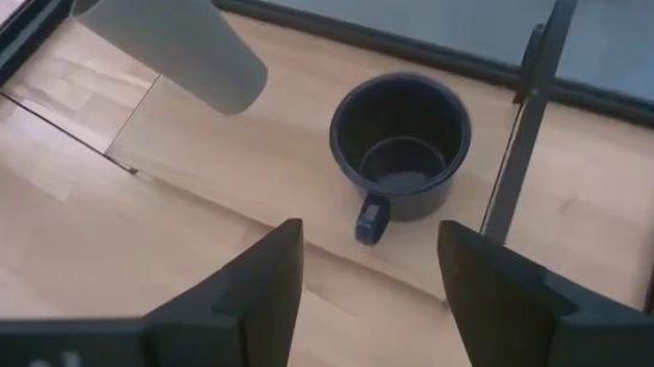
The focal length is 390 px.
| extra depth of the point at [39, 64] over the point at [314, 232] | 25.8 centimeters. |
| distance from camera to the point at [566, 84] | 39.3 centimeters. |
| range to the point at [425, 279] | 32.3 centimeters. |
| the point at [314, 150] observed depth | 39.5 centimeters. |
